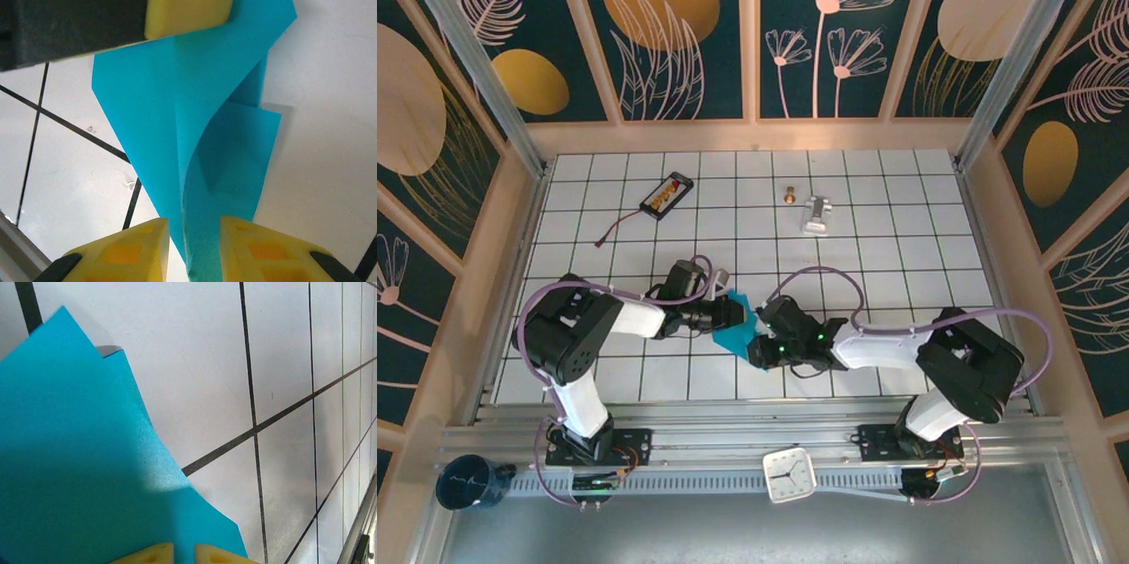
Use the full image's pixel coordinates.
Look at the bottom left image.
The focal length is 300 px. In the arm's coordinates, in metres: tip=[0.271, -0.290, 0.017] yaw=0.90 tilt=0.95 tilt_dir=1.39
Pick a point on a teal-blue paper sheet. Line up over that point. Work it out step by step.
Teal-blue paper sheet: pixel (67, 464)
Going straight down, the gripper lands at: (174, 555)
Error right in the image ≈ -0.033 m
Error up in the image ≈ 0.032 m
Image right, in the arm's axes = (cos(yaw), sin(yaw)) = (cos(0.90), sin(0.90)) = (0.622, 0.783)
Image up, in the arm's axes = (-sin(yaw), cos(yaw)) = (-0.783, 0.622)
Move = error right · image right + error up · image up = -0.033 · (0.622, 0.783) + 0.032 · (-0.783, 0.622) = (-0.046, -0.006) m
Goal = tip + move = (0.271, -0.290) + (-0.046, -0.006) = (0.225, -0.296) m
Length of the move = √((-0.046)² + (-0.006)²) = 0.046 m
Lined up to begin with (within 0.02 m)? 0.046 ≥ 0.02, so no
